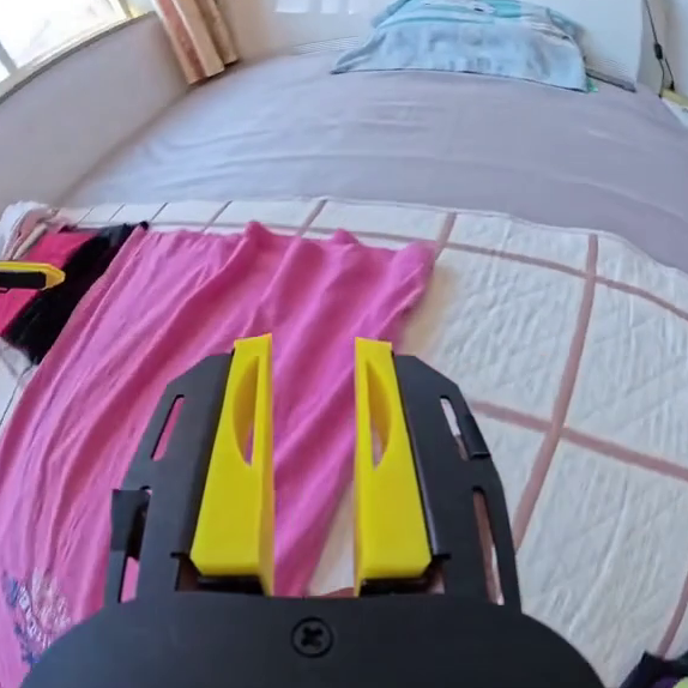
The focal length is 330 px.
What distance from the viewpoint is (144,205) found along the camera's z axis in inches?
20.64

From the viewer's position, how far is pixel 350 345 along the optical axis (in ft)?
0.89

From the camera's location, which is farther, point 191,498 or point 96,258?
point 96,258

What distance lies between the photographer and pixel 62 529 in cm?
22.6

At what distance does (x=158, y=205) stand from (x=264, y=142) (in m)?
0.22

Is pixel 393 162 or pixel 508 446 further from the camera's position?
pixel 393 162

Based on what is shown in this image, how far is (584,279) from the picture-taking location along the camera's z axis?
26.5 centimetres

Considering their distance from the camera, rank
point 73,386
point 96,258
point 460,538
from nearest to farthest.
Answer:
point 460,538 → point 73,386 → point 96,258

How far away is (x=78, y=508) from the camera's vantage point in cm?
23.7

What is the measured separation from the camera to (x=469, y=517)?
0.211ft

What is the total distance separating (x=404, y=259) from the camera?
1.003 feet

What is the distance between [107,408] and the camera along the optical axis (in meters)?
0.28

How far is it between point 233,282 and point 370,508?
309 mm

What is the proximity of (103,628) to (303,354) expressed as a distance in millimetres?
242

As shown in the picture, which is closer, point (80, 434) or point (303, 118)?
point (80, 434)

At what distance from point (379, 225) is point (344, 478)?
0.852 feet

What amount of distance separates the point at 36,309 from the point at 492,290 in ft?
2.02

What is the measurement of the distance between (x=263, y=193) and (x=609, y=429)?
1.552 ft

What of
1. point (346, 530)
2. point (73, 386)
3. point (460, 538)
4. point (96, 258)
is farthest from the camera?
point (96, 258)

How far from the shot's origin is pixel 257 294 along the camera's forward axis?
320 millimetres

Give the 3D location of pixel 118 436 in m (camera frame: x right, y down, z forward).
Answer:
(-0.221, 0.087, 0.271)

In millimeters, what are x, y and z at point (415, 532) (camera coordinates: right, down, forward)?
(16, 39, 62)

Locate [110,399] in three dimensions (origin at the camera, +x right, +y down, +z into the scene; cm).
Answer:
(-23.6, 5.1, 28.3)
